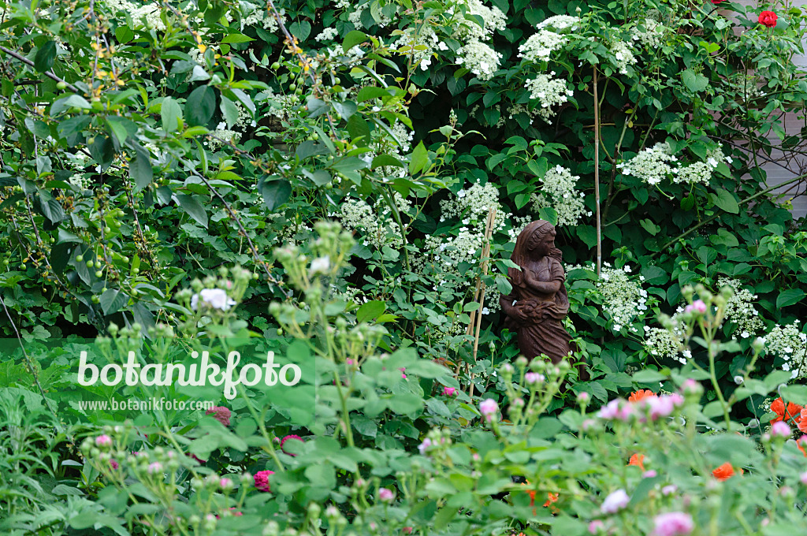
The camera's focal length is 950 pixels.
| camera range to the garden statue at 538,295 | 267 centimetres |
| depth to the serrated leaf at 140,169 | 187 centimetres |
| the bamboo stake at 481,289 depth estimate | 265 centimetres |
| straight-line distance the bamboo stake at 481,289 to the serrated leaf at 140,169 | 111 centimetres |
